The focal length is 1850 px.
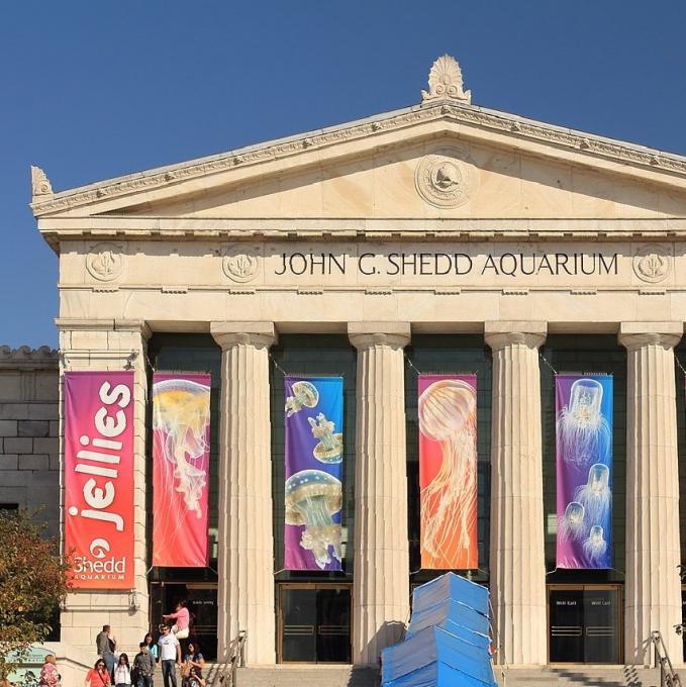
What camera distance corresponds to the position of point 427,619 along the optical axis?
42.0 metres

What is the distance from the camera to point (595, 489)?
49750 mm

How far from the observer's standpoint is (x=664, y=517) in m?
49.5

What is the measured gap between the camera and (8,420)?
5494 centimetres

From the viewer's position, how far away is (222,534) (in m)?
49.7

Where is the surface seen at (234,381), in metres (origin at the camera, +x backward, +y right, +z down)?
(-50.38, -2.95, 1.03)

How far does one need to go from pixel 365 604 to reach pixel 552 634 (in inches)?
223

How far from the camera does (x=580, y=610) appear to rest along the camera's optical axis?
5156cm

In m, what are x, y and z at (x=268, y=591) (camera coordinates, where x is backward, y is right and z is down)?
(-49.44, -2.00, 6.64)

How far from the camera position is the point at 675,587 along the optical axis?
4909cm

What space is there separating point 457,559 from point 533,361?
5813 mm

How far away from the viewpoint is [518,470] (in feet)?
163

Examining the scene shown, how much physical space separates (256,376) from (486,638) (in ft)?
41.1

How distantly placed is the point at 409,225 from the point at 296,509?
27.2ft

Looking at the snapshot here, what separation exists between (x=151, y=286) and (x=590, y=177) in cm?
1238

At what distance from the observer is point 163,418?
4994 centimetres

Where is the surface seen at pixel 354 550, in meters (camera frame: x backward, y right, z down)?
(-50.47, 0.30, 5.64)

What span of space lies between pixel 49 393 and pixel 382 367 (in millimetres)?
10957
